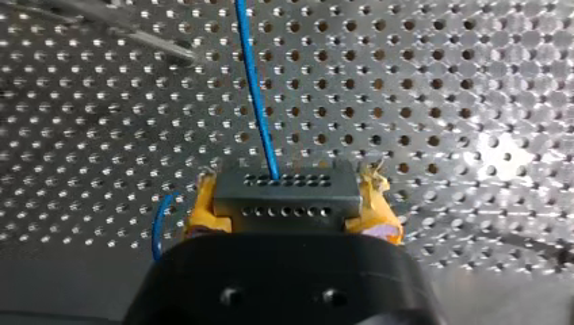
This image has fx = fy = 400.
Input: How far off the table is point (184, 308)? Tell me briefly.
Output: It's 23.9 centimeters up.
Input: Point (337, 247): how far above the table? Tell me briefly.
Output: Its height is 22.2 centimeters.
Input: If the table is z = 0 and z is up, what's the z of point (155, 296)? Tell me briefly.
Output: It's 23.7 centimeters up.
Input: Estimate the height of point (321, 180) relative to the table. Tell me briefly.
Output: Its height is 18.1 centimeters.
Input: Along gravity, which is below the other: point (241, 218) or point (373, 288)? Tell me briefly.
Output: Point (241, 218) is lower.
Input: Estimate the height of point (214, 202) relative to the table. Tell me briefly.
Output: It's 19.1 centimeters up.
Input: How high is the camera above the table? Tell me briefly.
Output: It's 30.5 centimeters up.
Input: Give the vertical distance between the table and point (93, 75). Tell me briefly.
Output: It's 0.0 centimeters up.
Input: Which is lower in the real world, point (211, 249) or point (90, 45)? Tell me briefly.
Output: Point (90, 45) is lower.
